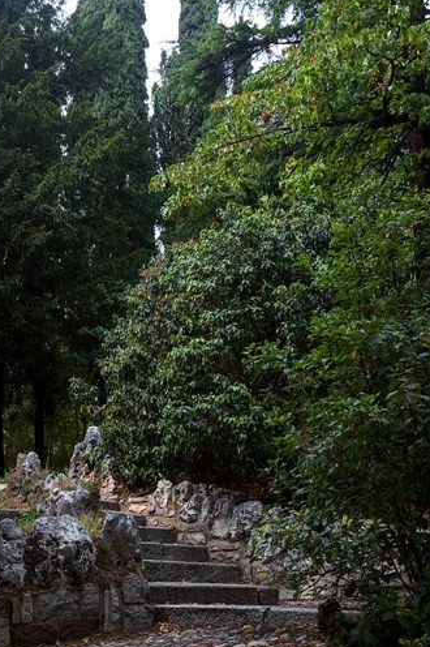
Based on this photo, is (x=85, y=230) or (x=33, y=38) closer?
(x=85, y=230)

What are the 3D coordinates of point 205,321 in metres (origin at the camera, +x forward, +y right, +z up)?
(7.67, -0.12, 0.02)

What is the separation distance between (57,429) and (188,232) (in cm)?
921

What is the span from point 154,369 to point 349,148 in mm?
3586

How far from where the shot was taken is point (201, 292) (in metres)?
8.00

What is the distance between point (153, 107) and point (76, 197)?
7434mm

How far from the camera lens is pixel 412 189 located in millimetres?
5944

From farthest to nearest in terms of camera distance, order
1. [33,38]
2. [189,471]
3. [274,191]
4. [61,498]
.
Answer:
[33,38] → [274,191] → [189,471] → [61,498]

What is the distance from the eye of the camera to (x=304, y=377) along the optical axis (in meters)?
3.57

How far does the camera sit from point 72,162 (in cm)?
1335

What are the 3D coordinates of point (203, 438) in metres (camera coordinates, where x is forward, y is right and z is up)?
(7.04, -0.12, -1.26)

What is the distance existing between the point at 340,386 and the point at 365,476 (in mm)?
550

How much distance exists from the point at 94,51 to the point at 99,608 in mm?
15145

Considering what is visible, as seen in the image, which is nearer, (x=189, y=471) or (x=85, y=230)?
(x=189, y=471)

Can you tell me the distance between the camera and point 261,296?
7811 mm

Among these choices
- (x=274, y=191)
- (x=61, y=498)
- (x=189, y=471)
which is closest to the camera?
(x=61, y=498)

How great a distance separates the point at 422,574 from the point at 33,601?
242cm

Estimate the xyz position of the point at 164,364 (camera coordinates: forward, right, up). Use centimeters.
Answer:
(796, -62, -51)

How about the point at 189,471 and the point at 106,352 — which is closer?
the point at 189,471

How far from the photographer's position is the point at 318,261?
739 cm

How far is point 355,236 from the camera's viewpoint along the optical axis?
4677 mm

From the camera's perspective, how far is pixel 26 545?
429cm

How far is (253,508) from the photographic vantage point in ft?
21.6
